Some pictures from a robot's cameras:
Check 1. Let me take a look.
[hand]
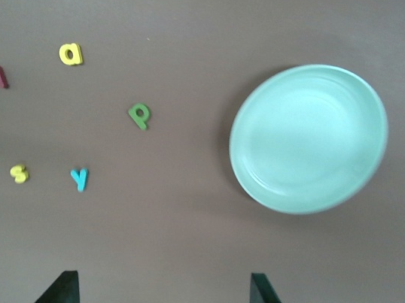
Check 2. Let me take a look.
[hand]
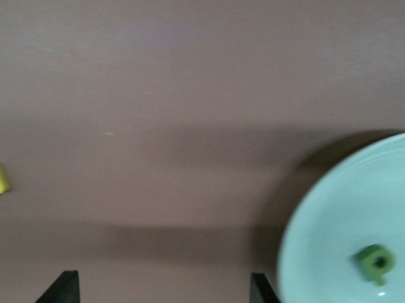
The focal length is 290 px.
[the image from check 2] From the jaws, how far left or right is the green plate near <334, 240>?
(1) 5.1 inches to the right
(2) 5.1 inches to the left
1
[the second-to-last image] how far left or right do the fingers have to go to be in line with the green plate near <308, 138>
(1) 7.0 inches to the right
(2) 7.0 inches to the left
1
